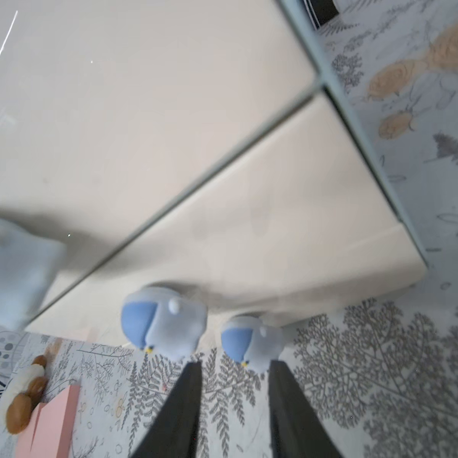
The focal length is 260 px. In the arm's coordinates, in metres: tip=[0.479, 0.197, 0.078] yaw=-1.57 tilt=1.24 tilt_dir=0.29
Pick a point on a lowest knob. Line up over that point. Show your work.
Lowest knob: at (250, 343)
Spot straight below the gripper: (311, 395)
Offset right in the picture ≈ -0.010 m
Offset up in the picture ≈ 0.017 m
Picture right, in the arm's axes = (cos(yaw), sin(yaw)) = (cos(-1.57), sin(-1.57)) = (0.001, -1.000)
Picture up, in the arm's axes = (-sin(yaw), cos(yaw)) = (1.000, 0.001)
Move = offset right × picture right + offset up × picture up = -0.010 × (0.001, -1.000) + 0.017 × (1.000, 0.001) = (0.017, 0.010) m
Goal = tip + move = (0.479, 0.197) + (0.017, 0.010) = (0.496, 0.207) m
Length of the move = √(0.017² + 0.010²) = 0.01972 m
Lined up before the move (within 0.02 m)? 0.01972 < 0.02, so yes
